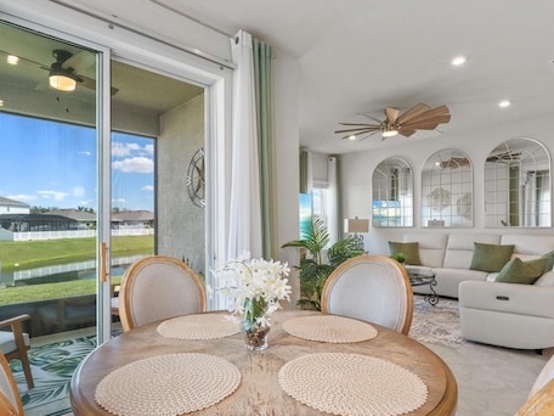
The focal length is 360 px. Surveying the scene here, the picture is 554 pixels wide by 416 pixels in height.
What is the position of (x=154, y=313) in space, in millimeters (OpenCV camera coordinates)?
(-606, 519, 1693)

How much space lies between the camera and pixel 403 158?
22.8ft

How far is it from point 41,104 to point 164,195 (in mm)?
984

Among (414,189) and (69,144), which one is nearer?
(69,144)

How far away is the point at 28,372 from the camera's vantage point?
78.8 inches

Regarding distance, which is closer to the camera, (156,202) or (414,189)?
(156,202)

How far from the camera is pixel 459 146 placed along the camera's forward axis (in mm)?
6254

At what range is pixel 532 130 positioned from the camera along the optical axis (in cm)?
556

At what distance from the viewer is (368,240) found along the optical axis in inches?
291

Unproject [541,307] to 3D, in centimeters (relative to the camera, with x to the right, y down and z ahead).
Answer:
(215, 82, 308)

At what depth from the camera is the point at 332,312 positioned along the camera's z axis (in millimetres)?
1869

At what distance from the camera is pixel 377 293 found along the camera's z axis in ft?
5.79

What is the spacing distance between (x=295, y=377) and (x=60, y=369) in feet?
6.46

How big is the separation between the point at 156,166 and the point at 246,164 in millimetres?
680

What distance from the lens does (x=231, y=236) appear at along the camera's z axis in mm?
2667

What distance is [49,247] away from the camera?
6.79ft

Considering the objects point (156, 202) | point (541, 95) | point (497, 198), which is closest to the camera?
point (156, 202)

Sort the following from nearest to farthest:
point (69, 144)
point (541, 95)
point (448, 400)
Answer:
point (448, 400) → point (69, 144) → point (541, 95)

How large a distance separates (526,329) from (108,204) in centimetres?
348

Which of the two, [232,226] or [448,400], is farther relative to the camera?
[232,226]

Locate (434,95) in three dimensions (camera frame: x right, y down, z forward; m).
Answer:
(1.85, -1.32, 4.50)

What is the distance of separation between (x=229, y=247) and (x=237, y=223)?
197mm

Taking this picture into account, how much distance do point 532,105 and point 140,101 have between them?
4.85 meters
